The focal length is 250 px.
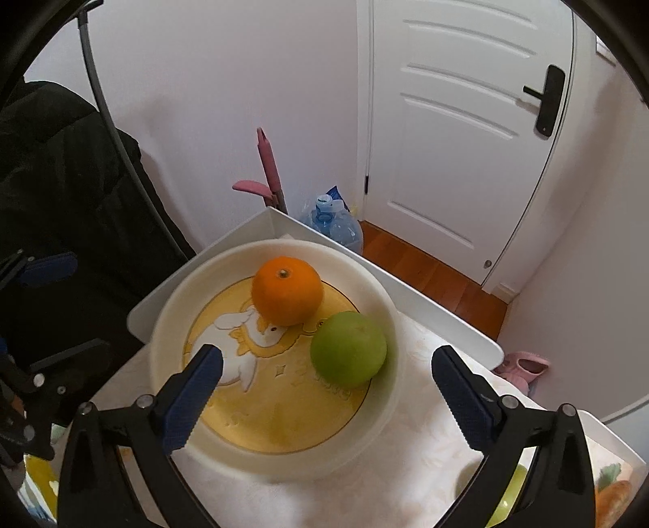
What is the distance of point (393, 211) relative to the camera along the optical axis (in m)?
1.22

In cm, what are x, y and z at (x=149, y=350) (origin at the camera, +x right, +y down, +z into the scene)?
(-16.9, 7.1, 18.9)

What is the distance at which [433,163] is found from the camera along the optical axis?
0.89 meters

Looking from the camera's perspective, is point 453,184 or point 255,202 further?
point 453,184

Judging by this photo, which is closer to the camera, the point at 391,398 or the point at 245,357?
the point at 391,398

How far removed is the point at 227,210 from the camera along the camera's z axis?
74.3cm

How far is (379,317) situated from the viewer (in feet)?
0.62

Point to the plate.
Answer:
[389, 410]

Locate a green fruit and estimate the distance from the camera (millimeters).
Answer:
(348, 348), 149 millimeters

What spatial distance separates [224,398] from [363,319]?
0.12 metres

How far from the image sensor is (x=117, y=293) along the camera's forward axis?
1.095ft

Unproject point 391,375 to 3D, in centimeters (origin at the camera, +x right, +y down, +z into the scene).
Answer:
(4.4, 6.6, 15.4)

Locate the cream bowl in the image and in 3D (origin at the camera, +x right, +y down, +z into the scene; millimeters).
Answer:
(395, 324), at (51, 34, 174)

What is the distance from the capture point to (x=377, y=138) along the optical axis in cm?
98.5

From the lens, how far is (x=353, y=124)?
0.96 metres

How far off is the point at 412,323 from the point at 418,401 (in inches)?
2.67

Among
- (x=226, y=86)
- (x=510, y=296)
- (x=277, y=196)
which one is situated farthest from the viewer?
(x=510, y=296)

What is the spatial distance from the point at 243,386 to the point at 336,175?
1071 mm

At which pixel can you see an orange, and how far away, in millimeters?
(287, 292), 179 millimeters

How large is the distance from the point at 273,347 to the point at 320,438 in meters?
0.08

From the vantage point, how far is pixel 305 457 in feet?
0.43
